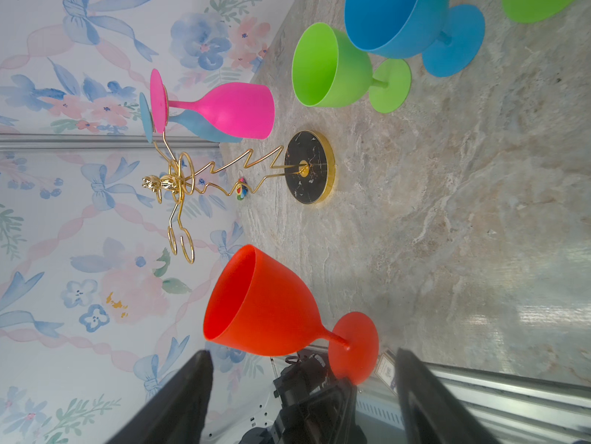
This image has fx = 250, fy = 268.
Input: If the aim is to nudge the green cup at pixel (327, 51) so it ends up further from the blue cup at pixel (426, 34), should the gripper contact the green cup at pixel (327, 51) on its right or left side from the camera's perspective?
(A) right (B) left
Output: (A)
Input: Should a gripper that must stay clear of the green cup at pixel (327, 51) avoid moving left from the blue cup at pixel (426, 34), as seen by the camera?
(A) no (B) yes
Output: (B)
